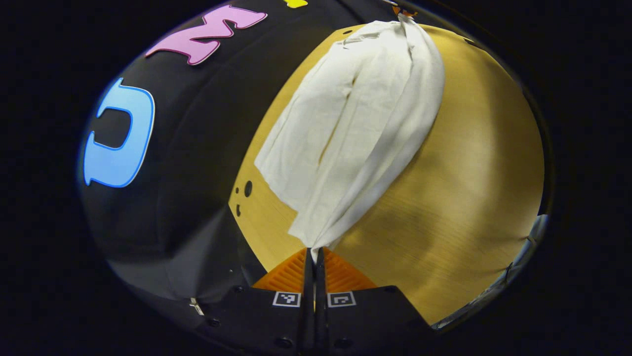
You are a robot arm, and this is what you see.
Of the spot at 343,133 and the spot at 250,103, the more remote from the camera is the spot at 250,103.
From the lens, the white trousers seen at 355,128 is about 0.258 meters away.
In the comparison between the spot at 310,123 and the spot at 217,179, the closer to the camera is the spot at 310,123.
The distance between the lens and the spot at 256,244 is 0.378 meters.
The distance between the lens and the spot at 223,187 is 0.529 meters.
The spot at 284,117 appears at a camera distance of 0.408 meters.
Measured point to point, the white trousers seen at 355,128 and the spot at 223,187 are 0.515 meters apart.
